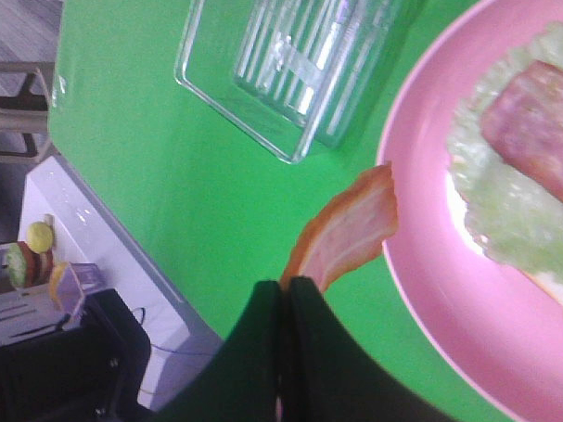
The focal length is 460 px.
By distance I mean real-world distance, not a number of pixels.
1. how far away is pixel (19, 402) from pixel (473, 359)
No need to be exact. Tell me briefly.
I'd say 0.33 meters.
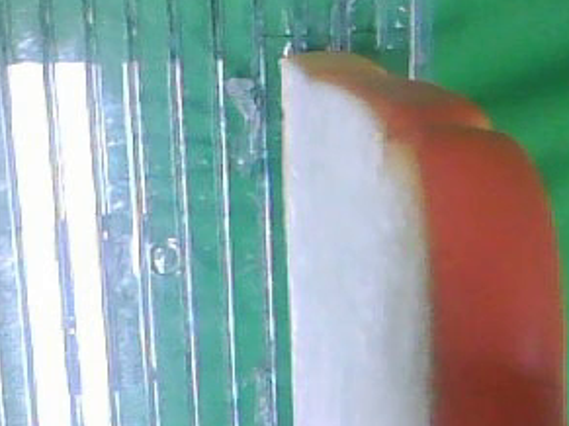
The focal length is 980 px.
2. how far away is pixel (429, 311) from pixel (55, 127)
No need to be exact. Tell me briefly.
I'd say 0.16 meters.
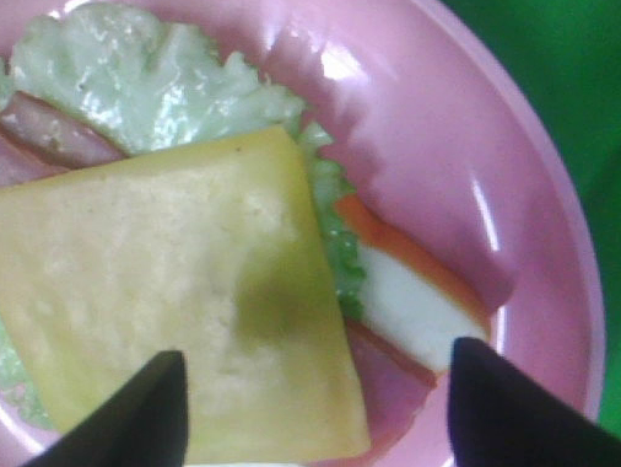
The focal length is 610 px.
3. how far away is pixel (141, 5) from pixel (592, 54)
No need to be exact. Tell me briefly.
I'd say 0.11 meters.
